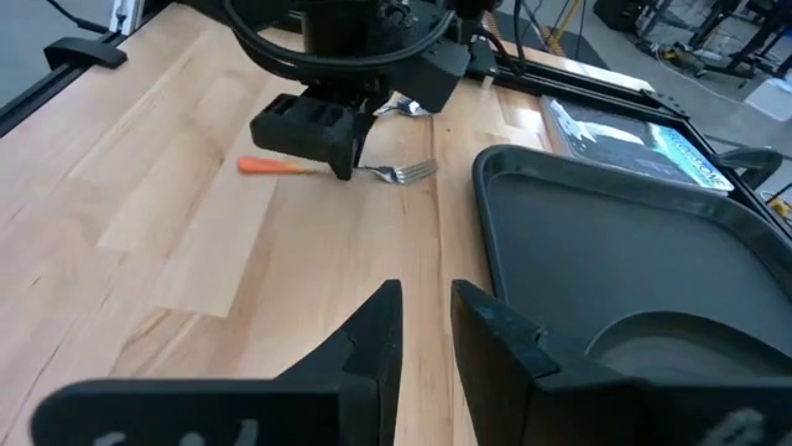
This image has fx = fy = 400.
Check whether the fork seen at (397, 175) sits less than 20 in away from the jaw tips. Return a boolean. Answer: True
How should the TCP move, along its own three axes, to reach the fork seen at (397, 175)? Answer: Left by 0.3 in / down by 1.2 in / forward by 10.4 in
